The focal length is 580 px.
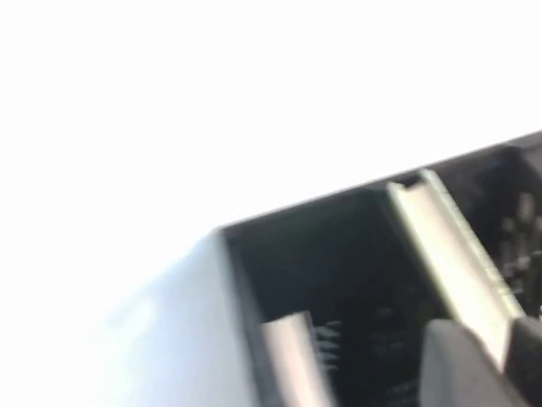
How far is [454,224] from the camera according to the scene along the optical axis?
29.1 centimetres

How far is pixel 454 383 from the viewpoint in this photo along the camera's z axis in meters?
0.086

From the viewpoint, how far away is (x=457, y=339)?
0.100 meters

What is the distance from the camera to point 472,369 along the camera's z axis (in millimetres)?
89

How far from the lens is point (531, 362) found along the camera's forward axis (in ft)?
0.341

